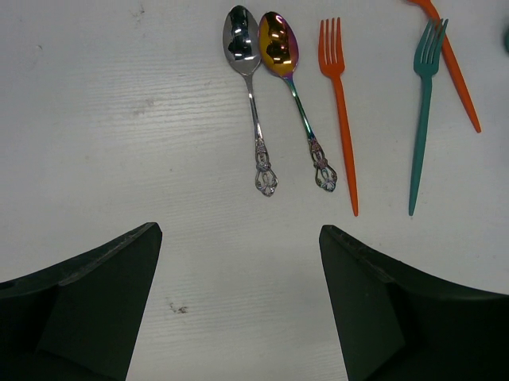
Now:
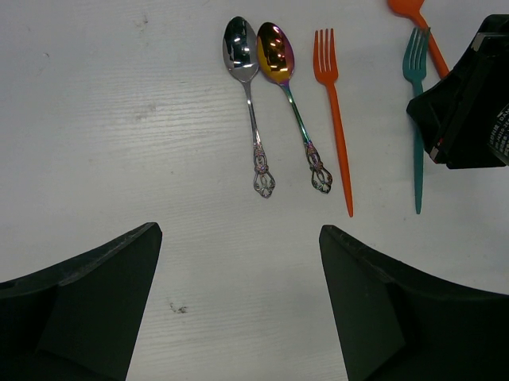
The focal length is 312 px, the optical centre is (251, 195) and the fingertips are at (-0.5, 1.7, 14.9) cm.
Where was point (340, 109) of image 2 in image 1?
[346, 104]
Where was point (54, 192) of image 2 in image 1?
[51, 190]
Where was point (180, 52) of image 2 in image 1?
[178, 44]
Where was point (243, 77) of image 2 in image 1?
[245, 70]
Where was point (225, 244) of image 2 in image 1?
[226, 244]
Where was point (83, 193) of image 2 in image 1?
[80, 191]
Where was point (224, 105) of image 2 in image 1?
[225, 100]
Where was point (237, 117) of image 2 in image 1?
[238, 112]
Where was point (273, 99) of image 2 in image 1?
[276, 93]
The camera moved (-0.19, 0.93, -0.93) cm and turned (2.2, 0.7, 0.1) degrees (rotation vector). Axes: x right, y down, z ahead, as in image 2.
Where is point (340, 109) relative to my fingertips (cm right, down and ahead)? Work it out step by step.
Match in image 1: (346, 104)
Lens distortion: small
Without the rotation = (346, 104) rotated by (-2.2, -0.7, -0.1) degrees = (341, 117)
Disparity in y = 117 - 109 = 8 px, too small to triangulate
Depth by eye ~ 29.9 cm
Right of the camera = (x - centre x) * depth / focal length = (340 - 251) * 29.9 / 312 = 8.5 cm
Down from the camera = (y - centre y) * depth / focal length = (109 - 195) * 29.9 / 312 = -8.2 cm
Offset = (right, down, depth) - fingertips = (8.5, -8.2, 29.9) - (-0.5, 1.7, 14.9) = (9.0, -9.9, 15.0) cm
Between the fingers? no
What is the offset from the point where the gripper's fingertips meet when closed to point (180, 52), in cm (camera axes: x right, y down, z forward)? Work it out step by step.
Match in image 1: (178, 44)
Lens distortion: small
Without the rotation = (178, 44) rotated by (-2.2, -0.7, -0.1) degrees = (175, 58)
Disparity in y = 58 - 52 = 6 px, too small to triangulate
Depth by eye ~ 28.9 cm
Right of the camera ~ -6.7 cm
Down from the camera ~ -13.4 cm
Offset = (right, down, depth) - fingertips = (-6.7, -13.4, 28.9) - (-0.5, 1.7, 14.9) = (-6.2, -15.1, 14.0) cm
Between the fingers? no
